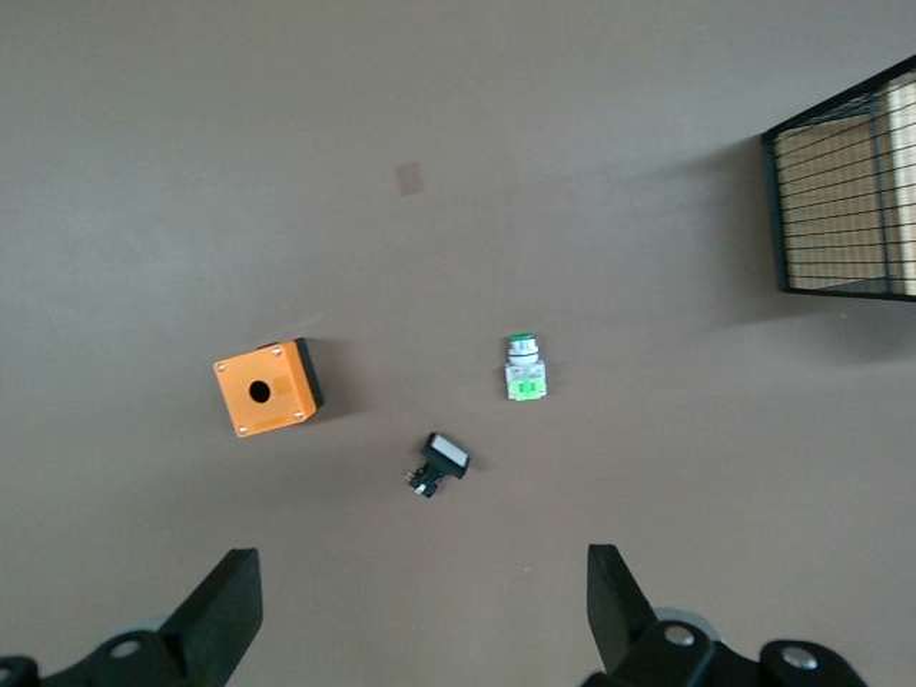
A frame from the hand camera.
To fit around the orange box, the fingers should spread 8.6 cm.
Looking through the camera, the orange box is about 52.3 cm away.
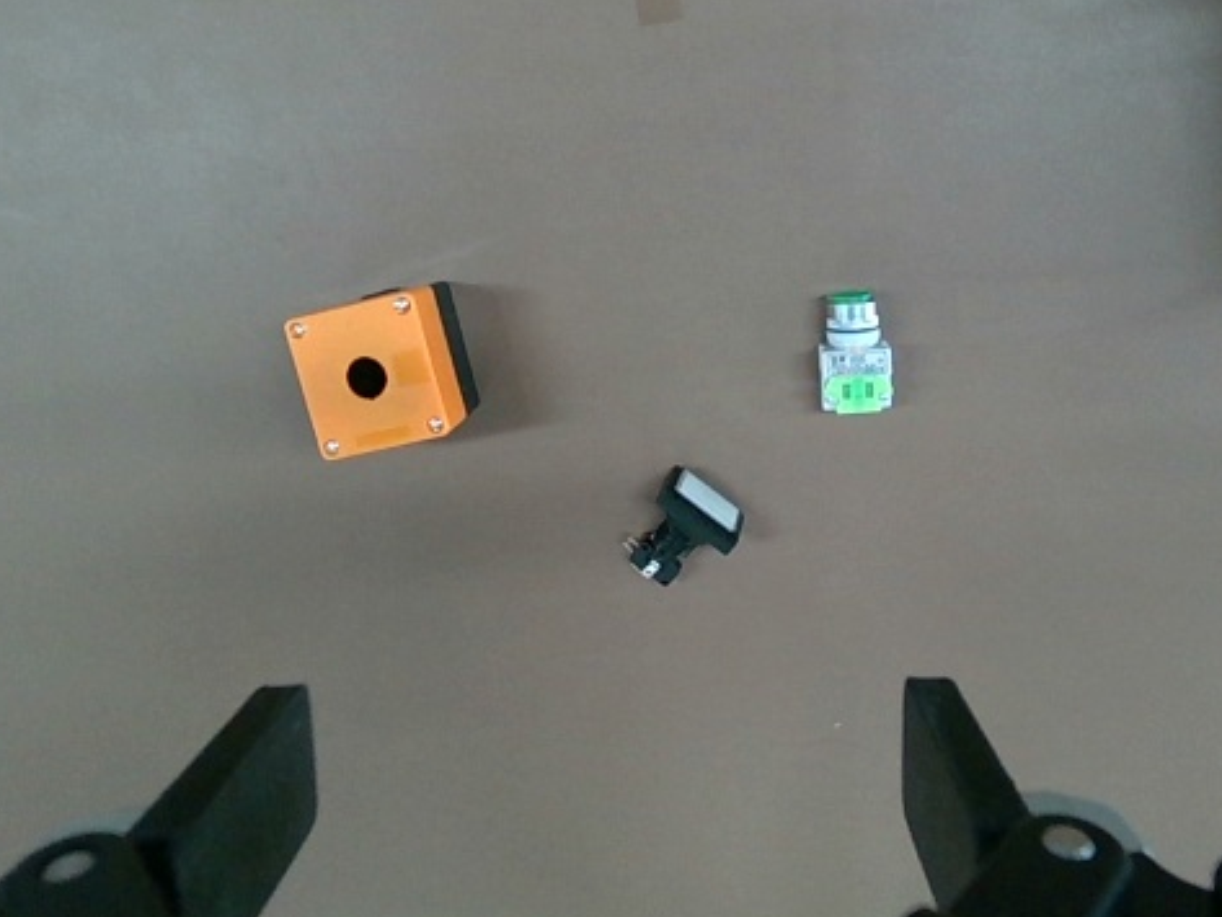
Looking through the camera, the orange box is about 51.2 cm away.
